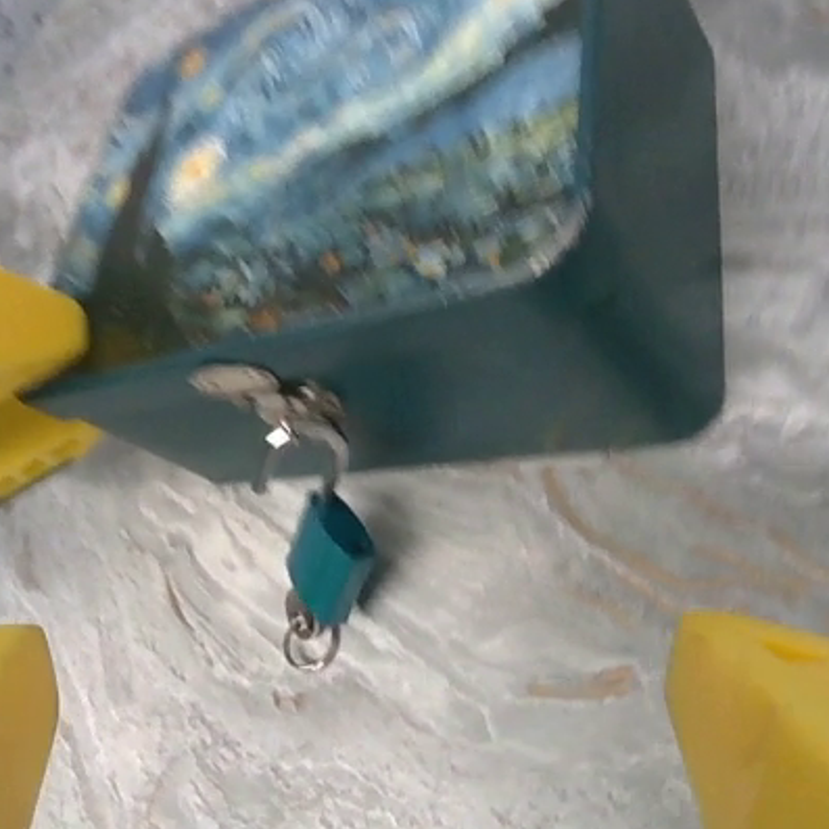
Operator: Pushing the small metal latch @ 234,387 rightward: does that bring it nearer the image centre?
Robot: yes
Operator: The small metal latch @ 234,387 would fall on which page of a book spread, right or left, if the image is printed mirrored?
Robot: right
